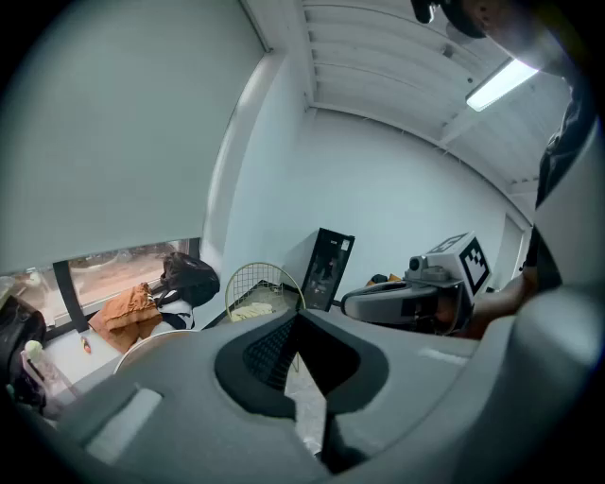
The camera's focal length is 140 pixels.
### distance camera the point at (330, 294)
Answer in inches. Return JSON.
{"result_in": 60.8}

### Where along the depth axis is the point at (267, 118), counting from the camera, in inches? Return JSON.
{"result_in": 37.3}

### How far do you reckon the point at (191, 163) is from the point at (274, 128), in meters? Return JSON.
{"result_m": 0.810}

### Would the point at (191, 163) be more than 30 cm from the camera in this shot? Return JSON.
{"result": true}

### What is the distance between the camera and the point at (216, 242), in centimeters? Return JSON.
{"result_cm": 98.7}

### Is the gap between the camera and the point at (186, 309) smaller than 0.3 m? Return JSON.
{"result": false}

